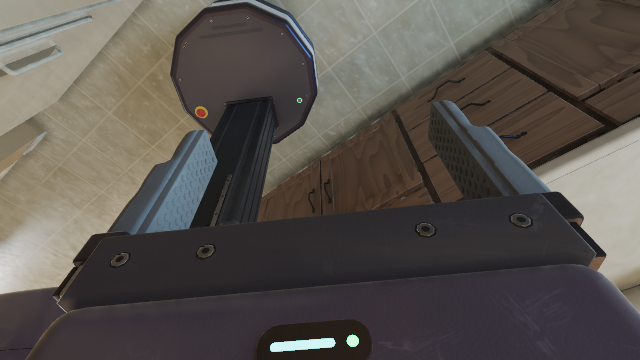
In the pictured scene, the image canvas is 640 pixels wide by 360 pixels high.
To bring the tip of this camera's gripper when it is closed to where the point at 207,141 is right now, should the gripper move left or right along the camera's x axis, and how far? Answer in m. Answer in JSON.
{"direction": "left", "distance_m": 0.056}

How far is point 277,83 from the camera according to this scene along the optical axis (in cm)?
113.8

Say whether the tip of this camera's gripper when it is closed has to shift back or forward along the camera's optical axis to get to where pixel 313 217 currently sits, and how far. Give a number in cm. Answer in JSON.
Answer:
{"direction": "back", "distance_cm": 8.3}

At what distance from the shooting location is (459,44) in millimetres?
1316

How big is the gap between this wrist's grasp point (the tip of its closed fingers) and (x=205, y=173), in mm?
59

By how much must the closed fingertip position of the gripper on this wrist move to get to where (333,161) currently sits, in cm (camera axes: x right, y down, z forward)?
(5.8, -5.5, 118.3)

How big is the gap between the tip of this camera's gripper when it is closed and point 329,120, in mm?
1375

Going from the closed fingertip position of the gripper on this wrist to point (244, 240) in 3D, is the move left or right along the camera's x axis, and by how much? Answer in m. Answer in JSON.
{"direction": "left", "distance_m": 0.017}

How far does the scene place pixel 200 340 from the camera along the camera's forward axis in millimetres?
56

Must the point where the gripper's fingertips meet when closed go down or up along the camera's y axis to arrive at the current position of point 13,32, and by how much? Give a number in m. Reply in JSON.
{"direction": "up", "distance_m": 0.273}

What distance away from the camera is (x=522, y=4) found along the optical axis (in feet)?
4.040

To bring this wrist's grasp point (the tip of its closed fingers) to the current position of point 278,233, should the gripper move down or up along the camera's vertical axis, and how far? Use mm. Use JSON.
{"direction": "down", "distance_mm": 36}

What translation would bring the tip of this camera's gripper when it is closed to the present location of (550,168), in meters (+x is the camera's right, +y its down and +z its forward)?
(0.494, -0.001, 0.518)

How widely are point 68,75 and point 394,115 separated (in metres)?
1.280

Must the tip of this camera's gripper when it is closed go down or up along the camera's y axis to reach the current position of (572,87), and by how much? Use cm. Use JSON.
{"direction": "up", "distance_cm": 20.9}

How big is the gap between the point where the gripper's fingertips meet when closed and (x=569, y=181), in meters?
0.754

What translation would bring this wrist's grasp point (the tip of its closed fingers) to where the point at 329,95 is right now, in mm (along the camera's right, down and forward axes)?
(44, -358, 1276)

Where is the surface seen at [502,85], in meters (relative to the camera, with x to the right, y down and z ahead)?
(0.558, -0.289, 0.972)

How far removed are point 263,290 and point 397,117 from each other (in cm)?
128.4

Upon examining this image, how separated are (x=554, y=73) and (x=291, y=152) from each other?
3.589ft
